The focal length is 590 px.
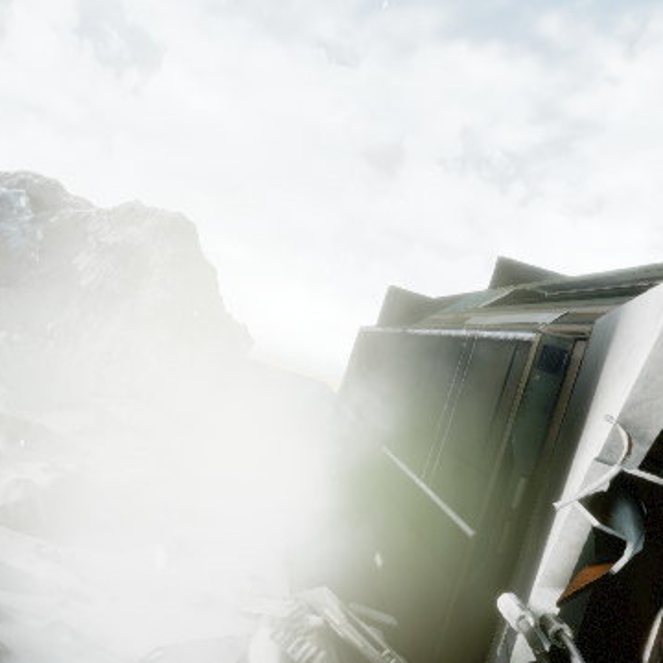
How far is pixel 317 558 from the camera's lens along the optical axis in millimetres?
6255

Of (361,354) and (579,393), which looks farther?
(361,354)

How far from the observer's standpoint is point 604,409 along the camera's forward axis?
2467 mm

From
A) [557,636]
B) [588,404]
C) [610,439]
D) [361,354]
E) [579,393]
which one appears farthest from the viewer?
[361,354]

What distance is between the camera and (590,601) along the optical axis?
320cm

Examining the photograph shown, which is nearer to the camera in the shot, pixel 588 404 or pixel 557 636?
pixel 557 636

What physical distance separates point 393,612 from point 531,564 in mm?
2659

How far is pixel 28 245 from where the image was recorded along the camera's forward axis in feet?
48.5

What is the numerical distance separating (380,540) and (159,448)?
14.3 feet

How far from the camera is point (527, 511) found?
419cm

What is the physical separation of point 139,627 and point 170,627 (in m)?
0.25

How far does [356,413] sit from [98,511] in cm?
431

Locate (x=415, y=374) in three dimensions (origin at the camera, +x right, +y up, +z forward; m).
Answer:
(0.88, -0.48, 6.81)

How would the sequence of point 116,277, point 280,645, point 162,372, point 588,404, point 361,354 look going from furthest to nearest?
1. point 116,277
2. point 162,372
3. point 361,354
4. point 280,645
5. point 588,404

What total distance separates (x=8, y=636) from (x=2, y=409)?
5.39 m

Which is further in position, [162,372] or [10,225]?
[10,225]

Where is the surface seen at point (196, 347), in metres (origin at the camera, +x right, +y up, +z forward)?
(-3.37, -0.39, 14.09)

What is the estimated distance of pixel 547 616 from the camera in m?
2.61

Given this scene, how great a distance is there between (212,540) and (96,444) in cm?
307

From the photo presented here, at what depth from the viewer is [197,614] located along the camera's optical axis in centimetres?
475

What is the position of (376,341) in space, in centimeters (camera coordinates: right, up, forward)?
(64, -16, 944)

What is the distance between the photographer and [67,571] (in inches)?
187

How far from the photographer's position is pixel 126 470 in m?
7.60
